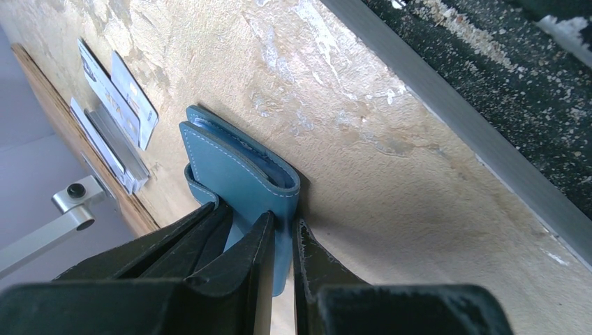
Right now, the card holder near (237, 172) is 3.3 centimeters from the gripper tips.
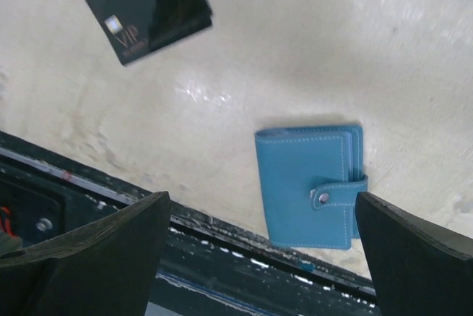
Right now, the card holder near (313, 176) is 9.9 centimeters from the gripper tips.
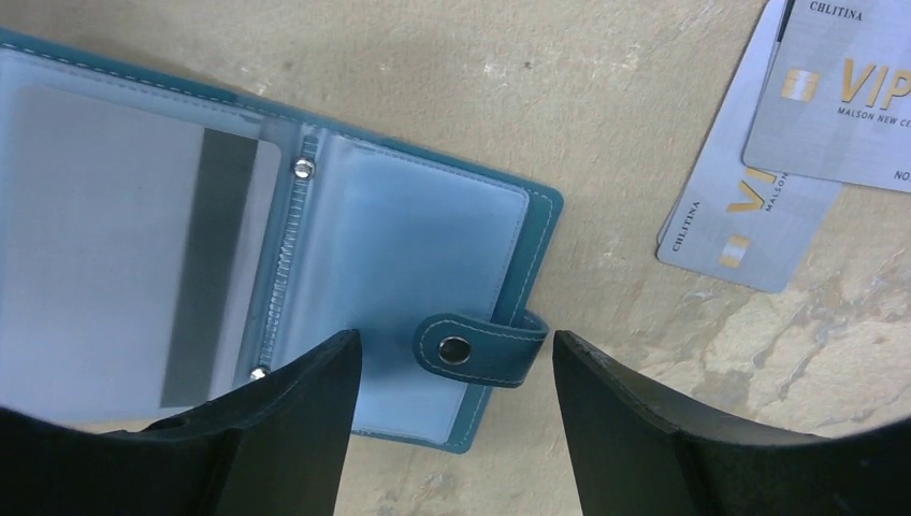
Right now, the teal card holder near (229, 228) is 7.5 centimeters from the gripper tips.
